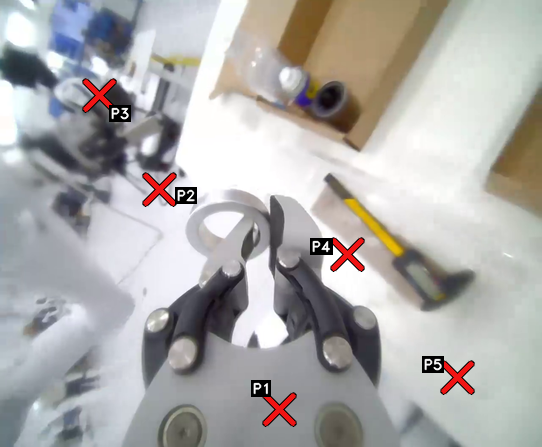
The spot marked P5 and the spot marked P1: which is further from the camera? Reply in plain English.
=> In terms of distance to the camera, between the spot marked P5 and the spot marked P1 the larger belongs to the spot marked P5.
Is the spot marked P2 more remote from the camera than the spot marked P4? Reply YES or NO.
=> YES
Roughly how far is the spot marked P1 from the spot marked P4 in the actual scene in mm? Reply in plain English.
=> Taking depth into account, the spot marked P1 and the spot marked P4 are 303 mm apart.
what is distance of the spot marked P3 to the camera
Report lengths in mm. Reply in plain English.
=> Relative to the camera, the spot marked P3 sits at a depth of 278 mm.
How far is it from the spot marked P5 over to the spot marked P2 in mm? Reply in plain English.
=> The Euclidean distance from the spot marked P5 to the spot marked P2 measures 3046 mm.
